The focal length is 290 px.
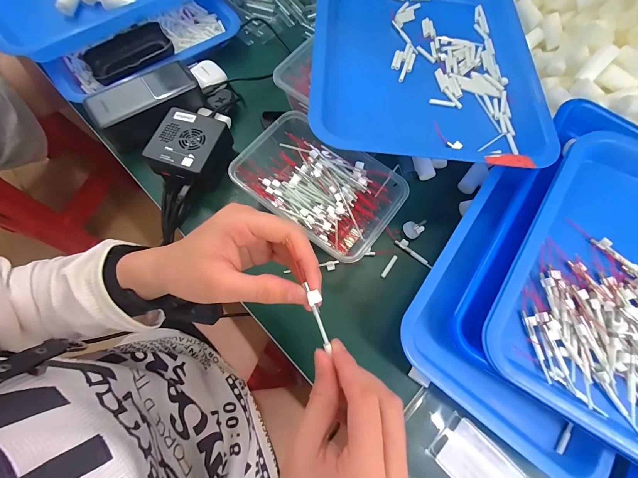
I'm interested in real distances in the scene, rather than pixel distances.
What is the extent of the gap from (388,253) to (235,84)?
1.032 ft

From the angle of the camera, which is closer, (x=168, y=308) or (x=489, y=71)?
(x=168, y=308)

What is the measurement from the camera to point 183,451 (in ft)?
0.95

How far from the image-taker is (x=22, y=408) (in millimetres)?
176

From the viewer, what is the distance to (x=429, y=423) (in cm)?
28.7

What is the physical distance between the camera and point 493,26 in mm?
402

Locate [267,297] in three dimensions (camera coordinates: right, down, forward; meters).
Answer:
(-0.033, 0.037, 0.186)

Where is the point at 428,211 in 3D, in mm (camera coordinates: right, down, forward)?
(140, -35, 375)

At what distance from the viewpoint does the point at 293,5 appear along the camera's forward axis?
0.48 metres

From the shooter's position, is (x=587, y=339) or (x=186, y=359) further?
(x=186, y=359)

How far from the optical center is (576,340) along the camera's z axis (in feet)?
0.88

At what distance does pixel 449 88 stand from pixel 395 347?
0.31m

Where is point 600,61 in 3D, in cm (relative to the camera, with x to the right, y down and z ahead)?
(33.7, -21.3, 35.1)

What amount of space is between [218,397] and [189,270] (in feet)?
0.94

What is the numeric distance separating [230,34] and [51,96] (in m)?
0.56

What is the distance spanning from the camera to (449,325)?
0.999 feet

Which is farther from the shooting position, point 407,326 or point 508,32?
point 508,32

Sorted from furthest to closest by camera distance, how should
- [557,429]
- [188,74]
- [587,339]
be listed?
[188,74], [557,429], [587,339]

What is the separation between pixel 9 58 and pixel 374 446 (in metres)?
0.89

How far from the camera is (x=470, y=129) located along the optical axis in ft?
1.11

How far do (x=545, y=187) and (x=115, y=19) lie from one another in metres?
0.56

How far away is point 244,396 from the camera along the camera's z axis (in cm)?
41.7

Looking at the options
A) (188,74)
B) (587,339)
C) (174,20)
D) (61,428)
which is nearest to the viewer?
(61,428)
